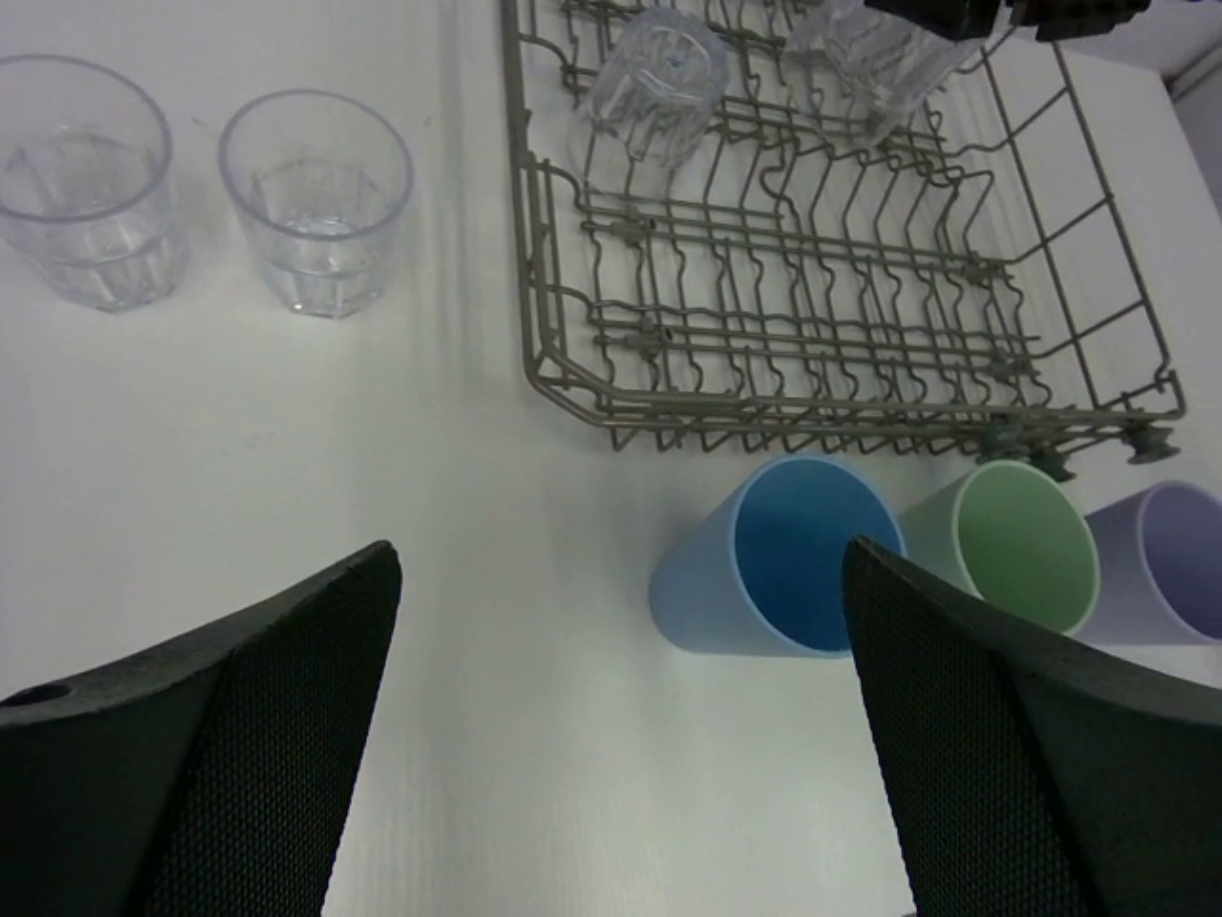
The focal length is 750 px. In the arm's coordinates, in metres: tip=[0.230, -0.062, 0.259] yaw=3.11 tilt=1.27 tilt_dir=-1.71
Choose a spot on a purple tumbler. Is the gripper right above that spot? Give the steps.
Purple tumbler: at (1159, 535)
Going straight down, the gripper lands at: (456, 675)
Error right in the image: about 0.382 m
Error up in the image: about 0.077 m
Image right, in the arm's axes = (cos(yaw), sin(yaw)) = (cos(3.11), sin(3.11)) = (-1.000, 0.032)
Image up, in the arm's axes = (-sin(yaw), cos(yaw)) = (-0.032, -1.000)
Move = error right * image right + error up * image up = 0.382 * (-1.000, 0.032) + 0.077 * (-0.032, -1.000) = (-0.384, -0.065) m
Target = tip + move = (0.230, -0.062) + (-0.384, -0.065) = (-0.154, -0.127) m
Distance to move = sqrt((-0.384)^2 + (-0.065)^2) = 0.389 m
Lined up (within 0.02 m)? 0.389 >= 0.02, so no
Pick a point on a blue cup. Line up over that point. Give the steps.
Blue cup: at (770, 553)
Going straight down, the gripper lands at: (456, 675)
Error right in the image: about 0.152 m
Error up in the image: about 0.062 m
Image right, in the arm's axes = (cos(yaw), sin(yaw)) = (cos(3.11), sin(3.11)) = (-1.000, 0.032)
Image up, in the arm's axes = (-sin(yaw), cos(yaw)) = (-0.032, -1.000)
Move = error right * image right + error up * image up = 0.152 * (-1.000, 0.032) + 0.062 * (-0.032, -1.000) = (-0.154, -0.057) m
Target = tip + move = (0.230, -0.062) + (-0.154, -0.057) = (0.076, -0.119) m
Distance to move = sqrt((-0.154)^2 + (-0.057)^2) = 0.164 m
Lined up already (within 0.02 m)? 0.164 >= 0.02, so no
